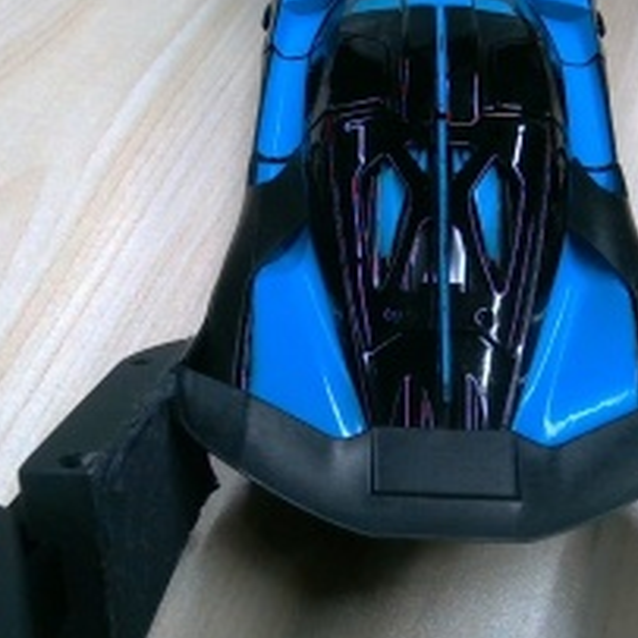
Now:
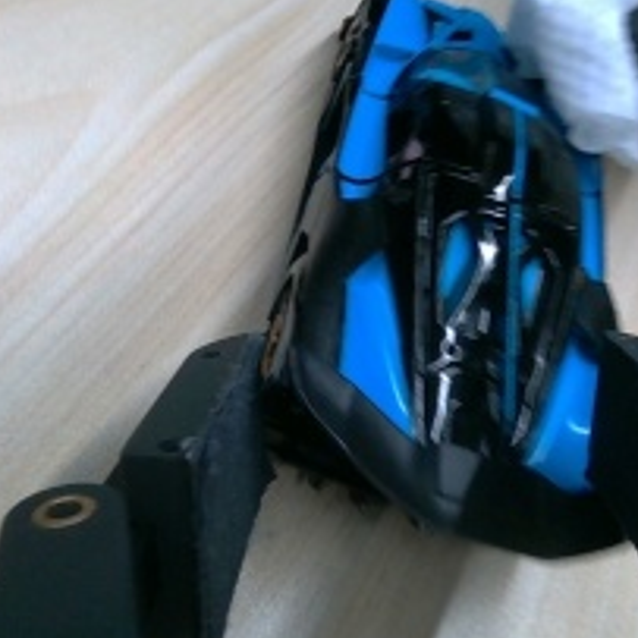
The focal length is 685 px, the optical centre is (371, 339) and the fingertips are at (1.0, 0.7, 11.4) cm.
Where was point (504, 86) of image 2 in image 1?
out of view
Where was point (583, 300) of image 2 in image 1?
[569, 200]
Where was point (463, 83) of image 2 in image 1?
[381, 3]
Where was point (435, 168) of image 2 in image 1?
[343, 114]
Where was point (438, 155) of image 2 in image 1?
[346, 98]
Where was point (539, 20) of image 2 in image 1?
out of view
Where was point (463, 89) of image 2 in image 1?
[378, 10]
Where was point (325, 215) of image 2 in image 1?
[241, 209]
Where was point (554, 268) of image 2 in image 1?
[516, 175]
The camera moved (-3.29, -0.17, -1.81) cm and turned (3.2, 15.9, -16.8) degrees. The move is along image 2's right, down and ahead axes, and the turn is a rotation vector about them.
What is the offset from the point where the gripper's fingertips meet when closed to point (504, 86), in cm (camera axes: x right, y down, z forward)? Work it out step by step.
Match in image 1: out of view, so can't triangulate
Estimated depth ≈ 13.3 cm
Right of the camera = (x - centre x) * depth / focal length = (504 - 371) * 13.3 / 685 = 2.6 cm
Down from the camera = (y - centre y) * depth / focal length = (86 - 339) * 13.3 / 685 = -4.9 cm
Offset = (right, down, depth) - fingertips = (2.6, -4.9, 13.3) - (1.0, 0.7, 11.4) = (1.6, -5.6, 1.9) cm
If I closed now, would that point be between the fingertips? no
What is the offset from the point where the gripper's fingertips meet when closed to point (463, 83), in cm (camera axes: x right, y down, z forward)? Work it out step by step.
Match in image 1: (381, 3)
Lens distortion: small
Corrected for the turn = (381, 3) rotated by (-3.2, -15.9, 16.8) degrees = (284, 34)
Disparity in x = 284 - 463 = -179 px
Pixels from centre = 284 - 371 = -87 px
Depth = (focal length * move right - pixels from centre * move ahead) / disparity = (685 * (-3.29) - (-87) * (-1.81)) / (-179) = (-2253.65 - 157.47) / (-179) = -2411.12 / (-179) = 13.5 cm
Right of the camera = (x - centre x) * depth / focal length = (463 - 371) * 13.5 / 685 = 1.8 cm
Down from the camera = (y - centre y) * depth / focal length = (83 - 339) * 13.5 / 685 = -5.0 cm
Offset = (right, down, depth) - fingertips = (1.8, -5.0, 13.5) - (1.0, 0.7, 11.4) = (0.8, -5.7, 2.1) cm
If I closed now, would that point be between the fingertips? no
